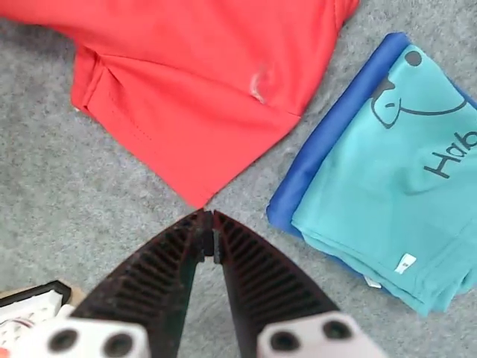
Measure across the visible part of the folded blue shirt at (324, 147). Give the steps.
True size ≈ 15.4 cm
Edges: (280, 228), (389, 34)
Size in pixels = √((389 − 280)² + (228 − 34)²) = 223 px
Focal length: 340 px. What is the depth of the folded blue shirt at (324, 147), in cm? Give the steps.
Distance from the camera = focal length × true size ÷ size in pixels = 340 × 15.4 ÷ 223 = 23.5 cm
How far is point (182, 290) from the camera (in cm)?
9.7
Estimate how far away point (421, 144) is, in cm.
24.0
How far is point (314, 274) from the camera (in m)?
0.295
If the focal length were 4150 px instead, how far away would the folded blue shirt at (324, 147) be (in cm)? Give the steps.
Distance from the camera = focal length × true size ÷ size in pixels = 4150 × 15.4 ÷ 223 = 286.6 cm
